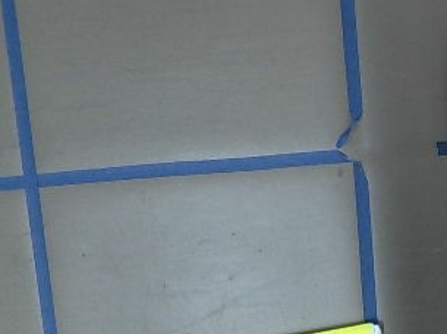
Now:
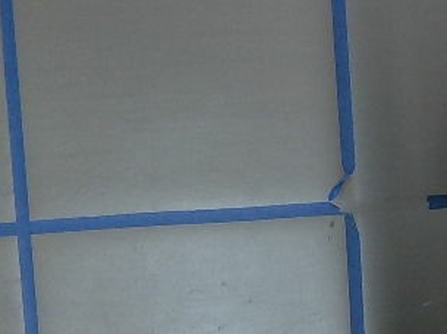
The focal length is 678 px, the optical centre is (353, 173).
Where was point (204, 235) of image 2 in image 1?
[212, 185]
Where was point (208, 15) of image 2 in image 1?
out of view
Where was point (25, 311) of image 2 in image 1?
[36, 264]
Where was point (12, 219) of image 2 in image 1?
[19, 172]
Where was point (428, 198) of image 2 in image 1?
[437, 144]
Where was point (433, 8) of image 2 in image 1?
out of view
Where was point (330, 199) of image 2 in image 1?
[338, 147]
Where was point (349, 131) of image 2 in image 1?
[356, 77]
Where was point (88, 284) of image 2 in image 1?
[98, 236]
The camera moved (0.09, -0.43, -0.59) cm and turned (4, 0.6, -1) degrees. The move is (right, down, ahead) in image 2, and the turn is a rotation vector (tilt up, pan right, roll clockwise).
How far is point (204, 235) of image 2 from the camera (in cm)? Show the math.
Match in image 1: (212, 185)
Lens distortion: small
Corrected for the turn = (212, 185) rotated by (-4, -0.6, 1) degrees = (203, 230)
Shift in y = 230 - 235 = -5 px, too small to triangulate
Depth by eye ~ 49.5 cm
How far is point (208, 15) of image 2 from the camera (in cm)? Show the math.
Match in image 1: out of view, so can't triangulate
Depth by eye ~ 48.8 cm
